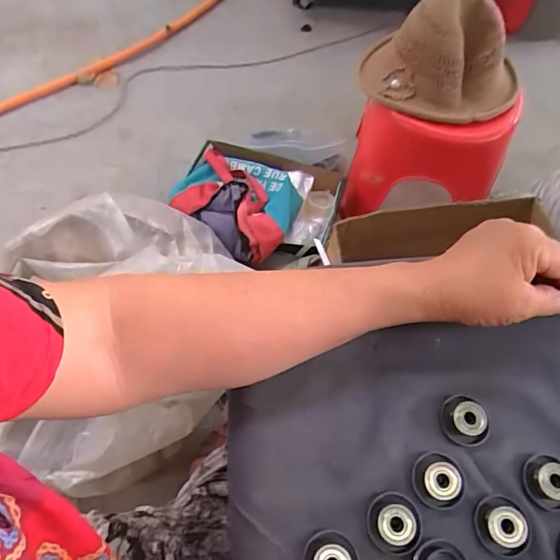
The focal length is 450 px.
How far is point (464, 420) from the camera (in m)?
0.301
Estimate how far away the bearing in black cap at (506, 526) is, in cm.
27.9
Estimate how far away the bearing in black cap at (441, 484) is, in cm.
28.9
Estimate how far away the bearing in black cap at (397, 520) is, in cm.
27.7
